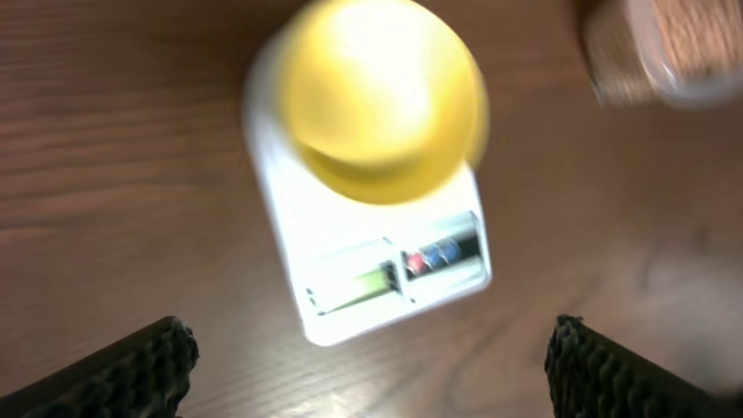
Is the gripper going to be short of the yellow scoop even after moving 250 millimetres in the direction it points?
1: Yes
2: No
2

Is the gripper going to be short of the white scale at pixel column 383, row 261 even after moving 77 millimetres in the direction it points?
1: No
2: Yes
2

Shift needed to aim at the yellow scoop, excluding any forward motion?
1: 6 millimetres to the right / 26 millimetres up
2: 6 millimetres to the right / 26 millimetres down
1

For the white scale, what's the left/right correction for the gripper, in mm?
7 millimetres to the right.

